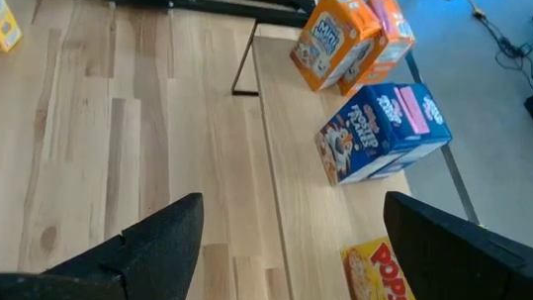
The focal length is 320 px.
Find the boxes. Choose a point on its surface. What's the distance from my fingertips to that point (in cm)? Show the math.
Where the fingertips would meet: pixel (298, 204), depth ≈ 10.9 cm
Boxes: pixel (379, 129), depth ≈ 31.7 cm
Forward = object depth - fingertip depth = 31.7 - 10.9 = 20.8 cm
Right of the fingertips ≈ 10.0 cm
Down from the fingertips ≈ -3.9 cm
Straight-line distance = sqrt(forward^2 + right^2 + down^2) = sqrt(20.8^2 + 10.0^2 + (-3.9)^2) = 23.4 cm
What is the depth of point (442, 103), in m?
2.161
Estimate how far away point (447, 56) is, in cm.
242.3
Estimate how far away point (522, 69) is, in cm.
265.7
